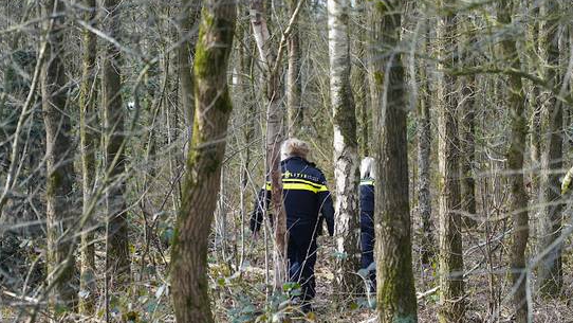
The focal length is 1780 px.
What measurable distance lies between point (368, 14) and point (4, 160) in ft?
39.6

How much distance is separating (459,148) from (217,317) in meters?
4.93

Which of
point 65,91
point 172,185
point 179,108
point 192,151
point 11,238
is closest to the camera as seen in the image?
point 192,151

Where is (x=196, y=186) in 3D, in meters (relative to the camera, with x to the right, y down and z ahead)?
(-0.49, 0.14, 9.61)

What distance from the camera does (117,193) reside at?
723 inches

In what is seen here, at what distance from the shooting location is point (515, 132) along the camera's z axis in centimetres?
1405

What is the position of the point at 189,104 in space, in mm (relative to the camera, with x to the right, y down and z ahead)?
(-1191, -703, 21910)

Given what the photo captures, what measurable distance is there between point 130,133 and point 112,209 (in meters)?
5.86

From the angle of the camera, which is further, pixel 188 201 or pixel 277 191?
pixel 277 191

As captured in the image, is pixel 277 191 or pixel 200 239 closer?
pixel 200 239

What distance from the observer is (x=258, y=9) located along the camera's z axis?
1470 cm

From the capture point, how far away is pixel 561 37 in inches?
829

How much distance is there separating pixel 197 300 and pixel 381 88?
249cm

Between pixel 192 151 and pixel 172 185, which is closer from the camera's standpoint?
pixel 192 151

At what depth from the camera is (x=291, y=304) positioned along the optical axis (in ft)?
54.9

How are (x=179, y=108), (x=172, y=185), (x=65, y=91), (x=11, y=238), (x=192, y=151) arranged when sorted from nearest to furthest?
1. (x=192, y=151)
2. (x=172, y=185)
3. (x=65, y=91)
4. (x=11, y=238)
5. (x=179, y=108)

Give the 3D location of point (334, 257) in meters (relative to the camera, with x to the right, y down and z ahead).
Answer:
(0.50, 1.01, 18.62)

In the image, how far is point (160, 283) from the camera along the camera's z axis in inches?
594

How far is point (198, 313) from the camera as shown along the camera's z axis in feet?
32.2

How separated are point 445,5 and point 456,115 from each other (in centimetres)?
947

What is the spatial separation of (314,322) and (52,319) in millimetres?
2633

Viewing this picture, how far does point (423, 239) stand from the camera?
1013 inches

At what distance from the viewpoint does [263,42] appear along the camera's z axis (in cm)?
1493
